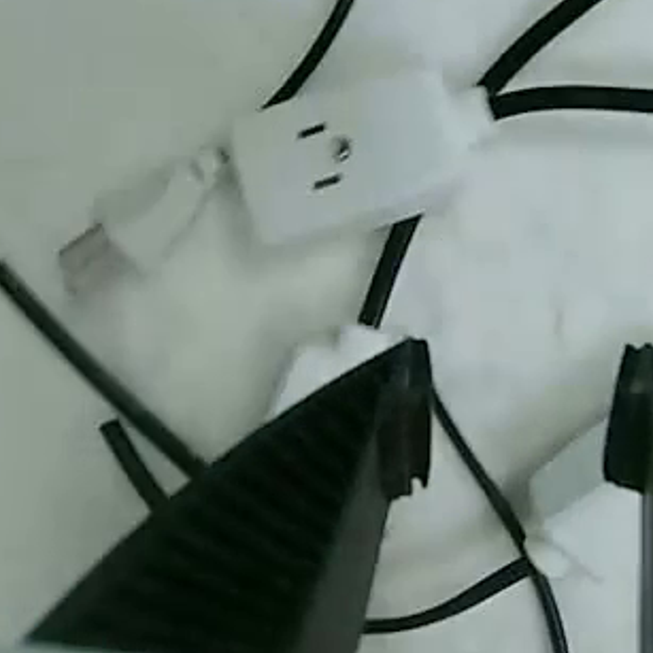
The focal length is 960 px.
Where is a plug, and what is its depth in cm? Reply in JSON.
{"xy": [364, 156], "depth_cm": 22.0}
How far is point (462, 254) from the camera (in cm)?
22.5
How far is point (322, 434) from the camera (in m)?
0.113
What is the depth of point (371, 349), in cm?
21.8
